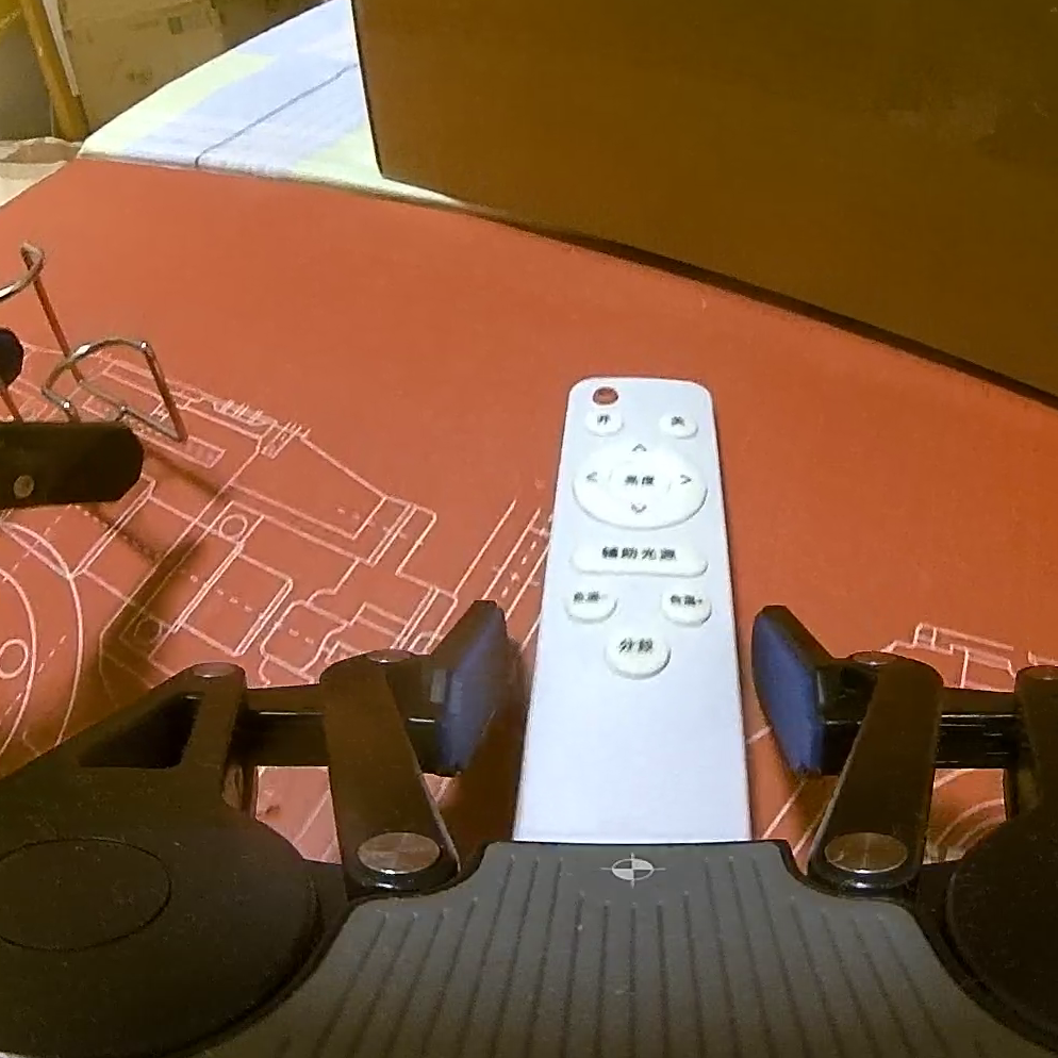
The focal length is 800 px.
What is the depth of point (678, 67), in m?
0.219
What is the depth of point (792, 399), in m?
0.227
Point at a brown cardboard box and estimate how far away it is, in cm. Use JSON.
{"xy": [991, 131], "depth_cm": 18.3}
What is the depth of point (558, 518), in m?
0.155
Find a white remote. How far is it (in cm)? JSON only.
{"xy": [635, 727], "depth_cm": 12.4}
